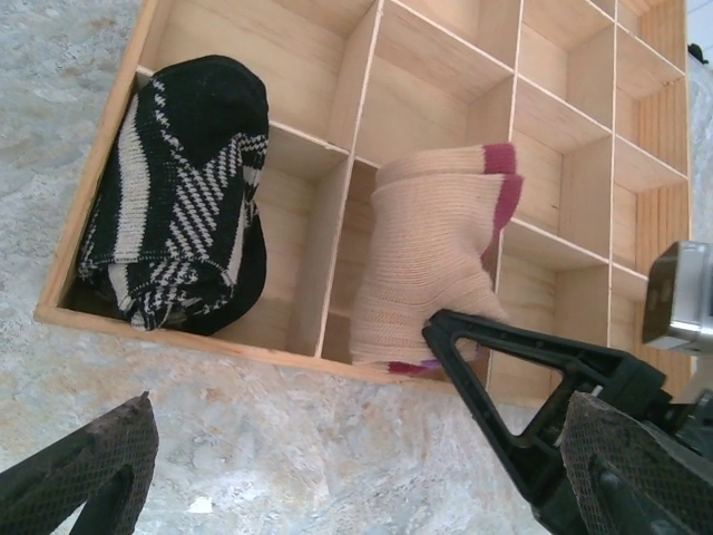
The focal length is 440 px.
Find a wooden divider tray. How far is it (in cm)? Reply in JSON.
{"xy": [402, 64], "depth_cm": 30.9}
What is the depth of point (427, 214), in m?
0.197
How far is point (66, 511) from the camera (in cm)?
6.7
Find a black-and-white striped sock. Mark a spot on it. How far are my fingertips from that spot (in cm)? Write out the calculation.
Where the fingertips would meet: at (361, 420), depth ≈ 9.6 cm
Black-and-white striped sock: at (174, 240), depth ≈ 17.3 cm
Ahead = object depth − fingertip depth = 17.3 − 9.6 = 7.7 cm
Right of the fingertips ≈ -7.3 cm
Down from the fingertips ≈ -4.5 cm
Total distance = √(ahead² + right² + down²) = √(7.7² + (-7.3)² + (-4.5)²) = 11.5 cm
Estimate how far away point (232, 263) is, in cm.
18.5
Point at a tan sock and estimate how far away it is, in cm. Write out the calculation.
Pixel: (441, 203)
Opposite edges: (423, 364), (447, 149)
Size in the image = √((447 − 423)² + (364 − 149)²) = 216 px
Actual size ≈ 9.9 cm
Distance = focal length × actual size / size in the image = 440 × 9.9 / 216 = 20.2 cm
